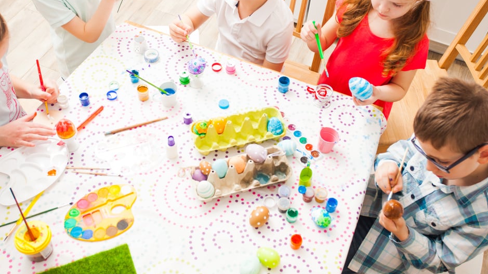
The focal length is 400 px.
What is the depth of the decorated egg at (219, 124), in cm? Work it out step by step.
Edges: (219, 117), (219, 134)
Physical size ≈ 5.4 cm
Size in pixels = 134 - 117 = 17 px
Depth = focal length * physical size / size in pixels = 400 * 5.4 / 17 = 127.1 cm
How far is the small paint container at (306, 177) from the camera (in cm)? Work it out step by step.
Edges: (307, 166), (304, 186)
Physical size ≈ 6.0 cm
Size in pixels = sqrt((307 - 304)^2 + (186 - 166)^2) = 20 px
Depth = focal length * physical size / size in pixels = 400 * 6.0 / 20 = 120.0 cm
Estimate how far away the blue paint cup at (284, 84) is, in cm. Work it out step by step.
Edges: (283, 76), (283, 93)
Physical size ≈ 6.3 cm
Size in pixels = 93 - 76 = 17 px
Depth = focal length * physical size / size in pixels = 400 * 6.3 / 17 = 148.2 cm
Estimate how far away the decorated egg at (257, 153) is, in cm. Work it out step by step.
Edges: (245, 152), (267, 152)
Physical size ≈ 6.8 cm
Size in pixels = 267 - 245 = 22 px
Depth = focal length * physical size / size in pixels = 400 * 6.8 / 22 = 123.6 cm
